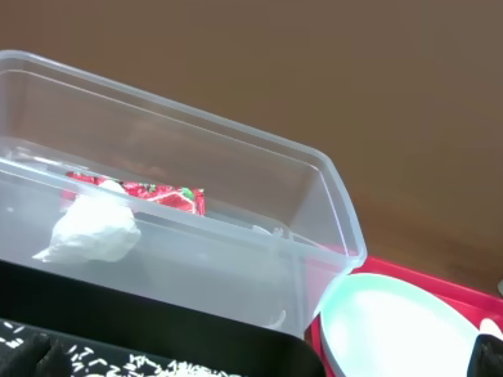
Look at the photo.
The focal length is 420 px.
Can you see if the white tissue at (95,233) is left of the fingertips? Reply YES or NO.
YES
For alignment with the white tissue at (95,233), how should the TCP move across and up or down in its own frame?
left: 10.6 cm, then down: 5.4 cm
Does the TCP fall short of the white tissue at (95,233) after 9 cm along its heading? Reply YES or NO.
YES
